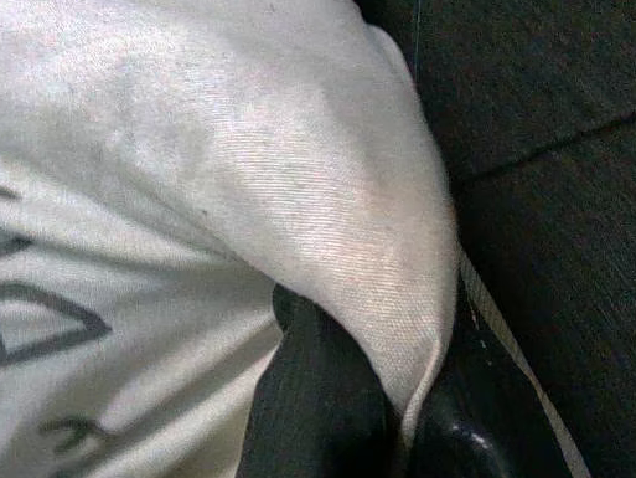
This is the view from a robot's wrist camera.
What's the camera's distance to the spot at pixel (x=103, y=183)? I need it in centimeters. Format: JSON

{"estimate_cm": 8.9}

I'm wondering how far the spot at pixel (x=496, y=111) is from the spot at pixel (x=112, y=375). I need it in centimeters. Format: JSON

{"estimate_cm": 22.6}

Which is the more distant of the spot at pixel (x=66, y=88) and the spot at pixel (x=496, y=111)? Format: JSON

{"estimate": "spot at pixel (x=496, y=111)"}

